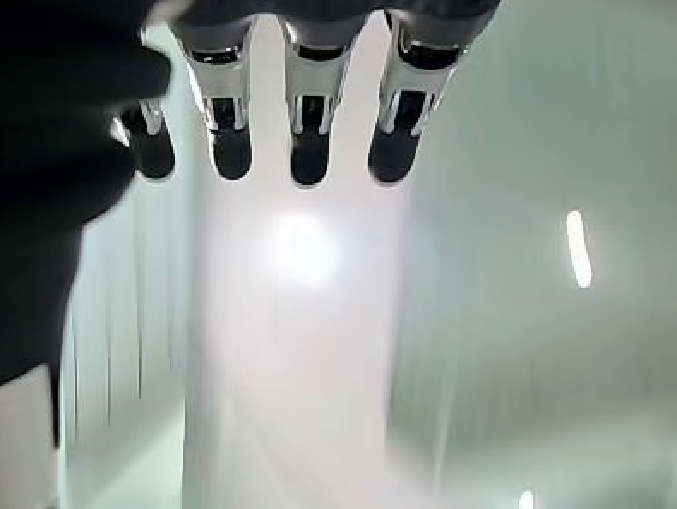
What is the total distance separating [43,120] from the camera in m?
0.053

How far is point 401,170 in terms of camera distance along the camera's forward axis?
7.04 inches

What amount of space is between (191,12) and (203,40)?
0.034 m

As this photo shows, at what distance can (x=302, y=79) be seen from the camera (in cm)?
16.4

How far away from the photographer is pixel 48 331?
2.67 inches

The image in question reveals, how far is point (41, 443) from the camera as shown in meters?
0.069

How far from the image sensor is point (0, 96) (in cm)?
4.7

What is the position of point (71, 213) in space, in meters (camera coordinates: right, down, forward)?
(-0.030, -0.005, 0.059)

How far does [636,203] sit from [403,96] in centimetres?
33.4

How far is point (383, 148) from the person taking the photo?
0.172 m

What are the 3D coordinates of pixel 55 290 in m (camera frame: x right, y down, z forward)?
(-0.036, 0.005, 0.066)

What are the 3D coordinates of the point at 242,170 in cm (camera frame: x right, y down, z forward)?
(-3.6, -3.1, 20.3)

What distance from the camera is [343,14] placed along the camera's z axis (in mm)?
97

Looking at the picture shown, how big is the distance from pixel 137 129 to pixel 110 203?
0.109 metres

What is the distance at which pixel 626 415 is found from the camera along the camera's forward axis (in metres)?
0.460
